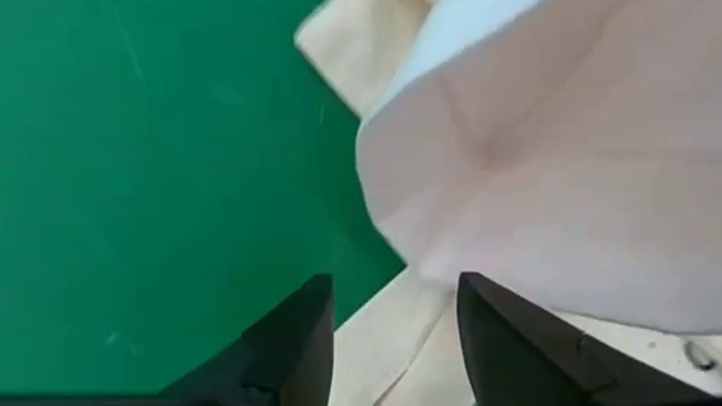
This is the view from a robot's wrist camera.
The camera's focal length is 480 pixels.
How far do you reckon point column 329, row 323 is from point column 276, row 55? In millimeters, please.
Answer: 99 millimeters.
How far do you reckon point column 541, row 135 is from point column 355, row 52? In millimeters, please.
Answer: 70 millimeters.
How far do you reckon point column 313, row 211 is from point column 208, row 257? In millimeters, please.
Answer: 36 millimeters.
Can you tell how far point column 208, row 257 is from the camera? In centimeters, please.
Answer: 14.7 centimeters.
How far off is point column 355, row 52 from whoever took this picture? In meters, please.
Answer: 0.156 meters.
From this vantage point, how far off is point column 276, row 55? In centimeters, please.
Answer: 15.7 centimeters.
